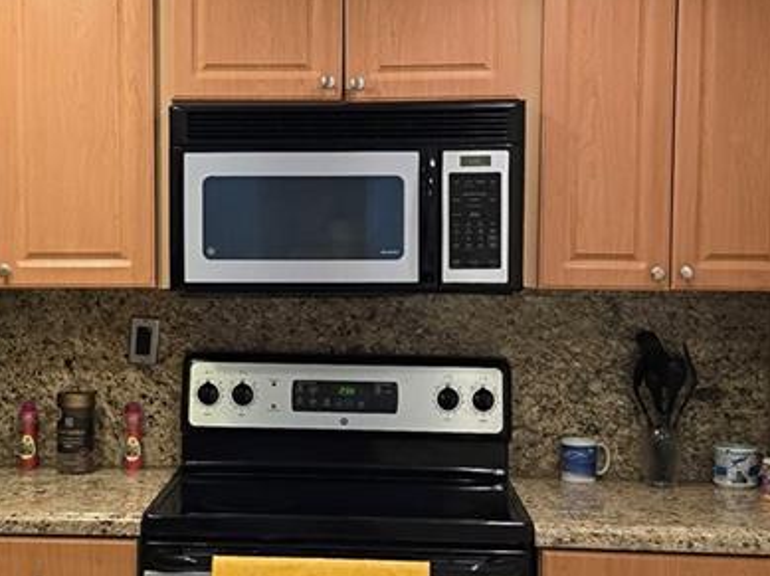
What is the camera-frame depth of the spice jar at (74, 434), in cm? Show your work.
Opposite edges: (76, 386), (76, 472)
Physical span across the view ≈ 20.7 cm
Span in pixels = 472 − 386 = 86 px
Focal length ≈ 1430 px
Distance = focal length × physical span ÷ span in pixels = 1430 × 20.7 ÷ 86 = 344.2 cm
